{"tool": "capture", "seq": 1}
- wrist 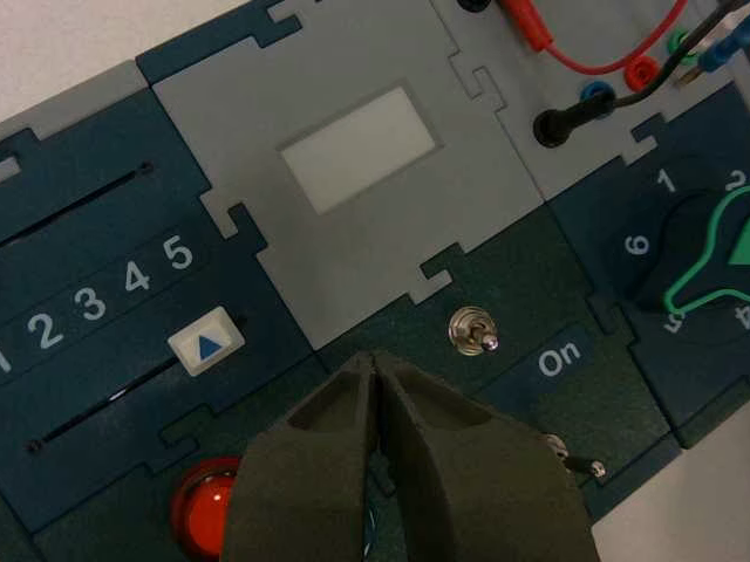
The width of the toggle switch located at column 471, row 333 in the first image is 1.7 centimeters.
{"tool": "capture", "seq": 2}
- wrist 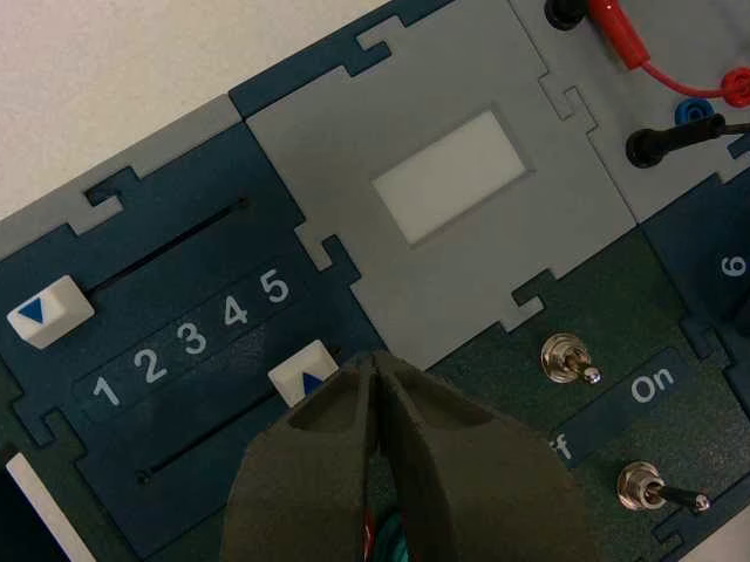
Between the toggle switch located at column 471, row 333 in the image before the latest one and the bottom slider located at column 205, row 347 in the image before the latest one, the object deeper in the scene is the toggle switch.
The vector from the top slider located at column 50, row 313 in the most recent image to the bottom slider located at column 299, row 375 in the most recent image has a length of 6.9 centimeters.
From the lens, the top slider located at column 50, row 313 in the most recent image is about 13.5 centimeters away.
